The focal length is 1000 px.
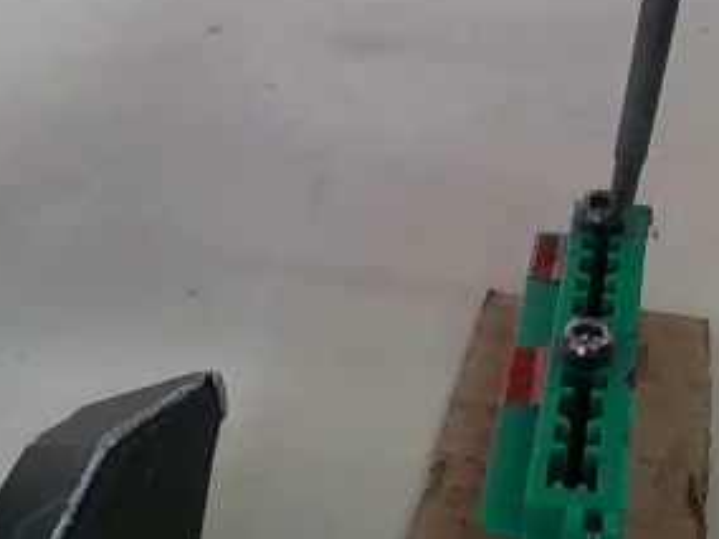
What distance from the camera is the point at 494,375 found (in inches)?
4.26

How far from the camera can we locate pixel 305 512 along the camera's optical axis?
99mm

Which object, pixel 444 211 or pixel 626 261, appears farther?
pixel 444 211

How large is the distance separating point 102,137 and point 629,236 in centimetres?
8.1

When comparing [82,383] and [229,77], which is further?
[229,77]

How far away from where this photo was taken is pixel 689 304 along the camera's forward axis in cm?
11.5

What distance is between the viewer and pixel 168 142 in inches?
5.67

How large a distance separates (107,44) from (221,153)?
35 millimetres

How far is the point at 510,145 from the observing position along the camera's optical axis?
139 mm

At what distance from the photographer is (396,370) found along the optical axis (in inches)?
4.39

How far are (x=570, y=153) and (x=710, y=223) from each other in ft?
0.073

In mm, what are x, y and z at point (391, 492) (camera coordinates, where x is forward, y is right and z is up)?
(100, 3, -23)

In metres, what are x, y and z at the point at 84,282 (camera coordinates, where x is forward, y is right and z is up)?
(0.125, -0.033, -0.002)

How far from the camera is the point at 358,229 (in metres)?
0.129

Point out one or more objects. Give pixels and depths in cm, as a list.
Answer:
- small green-and-red block (573,408): 8.6 cm

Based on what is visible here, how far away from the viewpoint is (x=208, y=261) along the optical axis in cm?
12.6

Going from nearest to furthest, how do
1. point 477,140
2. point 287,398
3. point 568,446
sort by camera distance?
point 568,446, point 287,398, point 477,140
